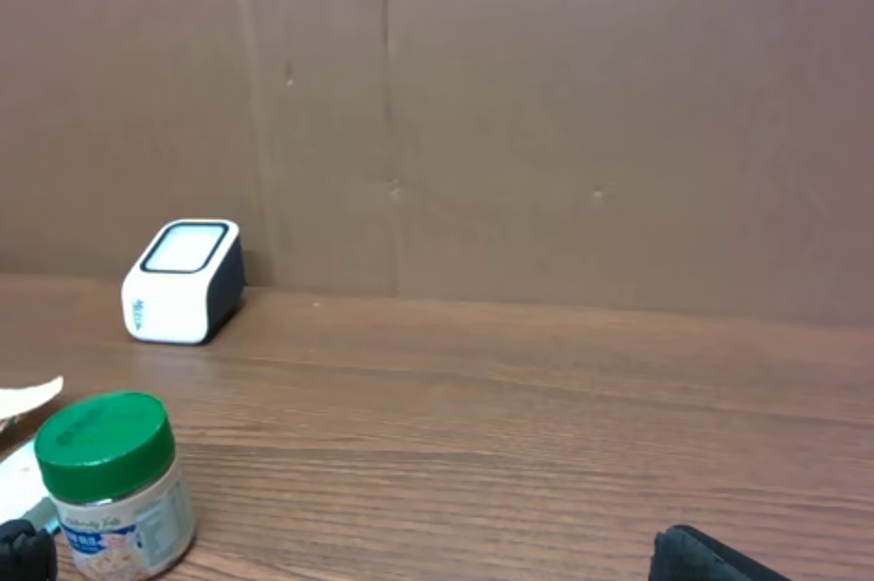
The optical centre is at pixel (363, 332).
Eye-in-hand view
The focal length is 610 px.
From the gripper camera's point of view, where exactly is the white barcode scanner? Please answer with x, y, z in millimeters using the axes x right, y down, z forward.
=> [-164, -47, 557]
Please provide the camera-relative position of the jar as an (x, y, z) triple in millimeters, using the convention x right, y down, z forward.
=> [-121, 64, 288]
